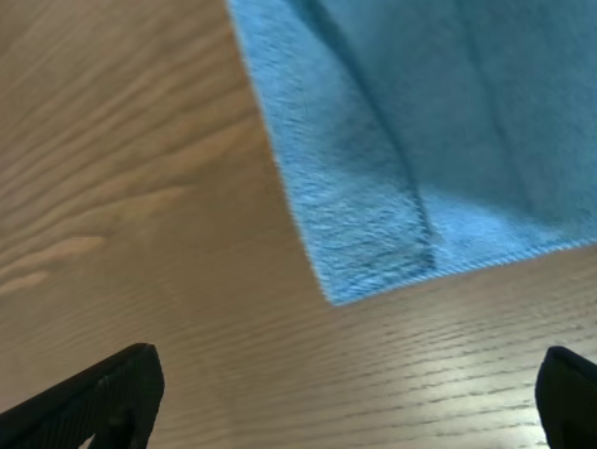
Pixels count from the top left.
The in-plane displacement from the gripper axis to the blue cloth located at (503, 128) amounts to 6.1 centimetres right and 3.6 centimetres up.
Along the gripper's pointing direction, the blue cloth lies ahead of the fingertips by 8.7 centimetres.
